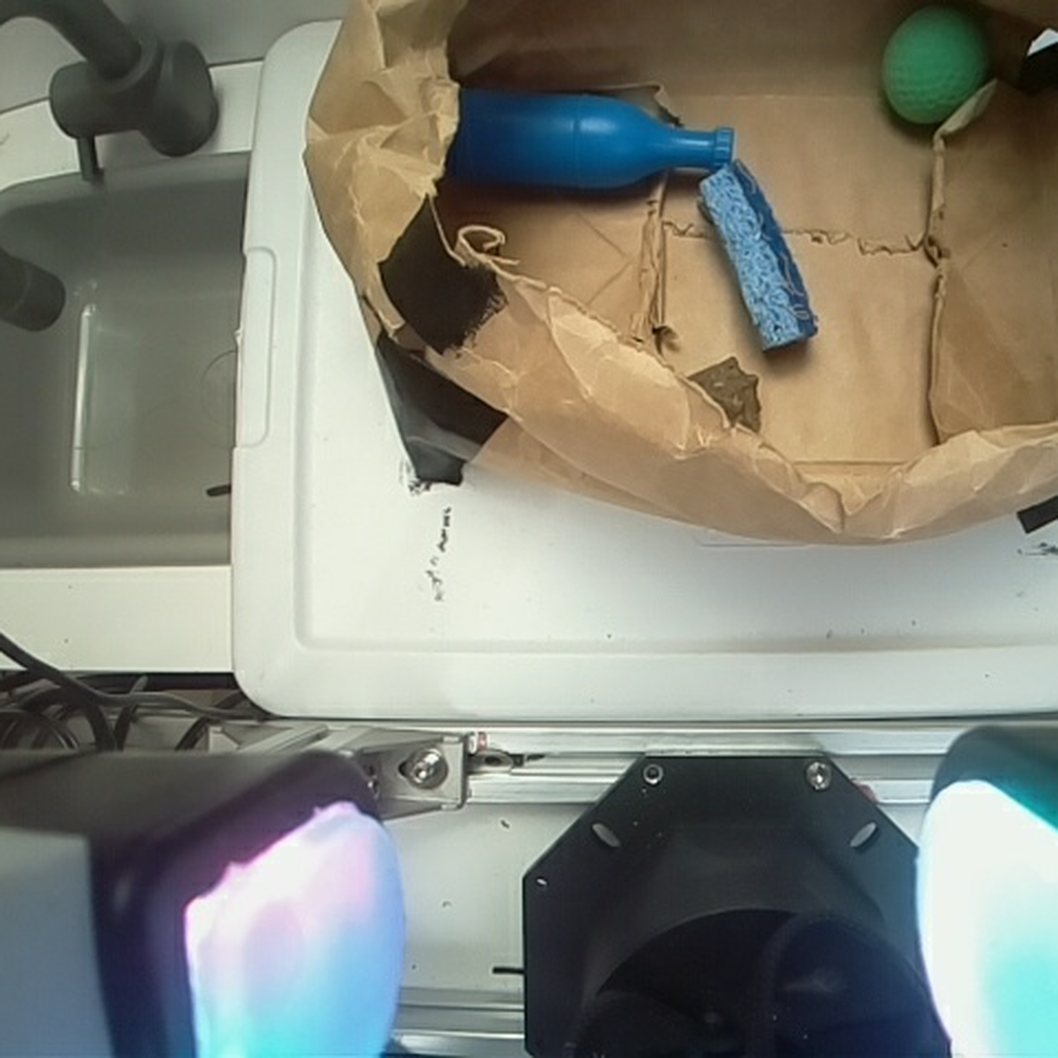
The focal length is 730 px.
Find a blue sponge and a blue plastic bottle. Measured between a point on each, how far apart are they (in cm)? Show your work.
Blue sponge: at (772, 287), depth ≈ 25.6 cm
Blue plastic bottle: at (532, 142), depth ≈ 26.4 cm
Offset across the image ≈ 10.4 cm
Depth offset = 26.4 - 25.6 = 0.8 cm
Straight-line distance = √(offset across the image² + depth offset²) = √(10.4² + 0.8²) = 10.4 cm
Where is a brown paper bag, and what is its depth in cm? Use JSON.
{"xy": [1017, 270], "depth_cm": 27.7}
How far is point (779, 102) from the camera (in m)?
0.287
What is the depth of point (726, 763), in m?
0.269
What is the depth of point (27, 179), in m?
0.327
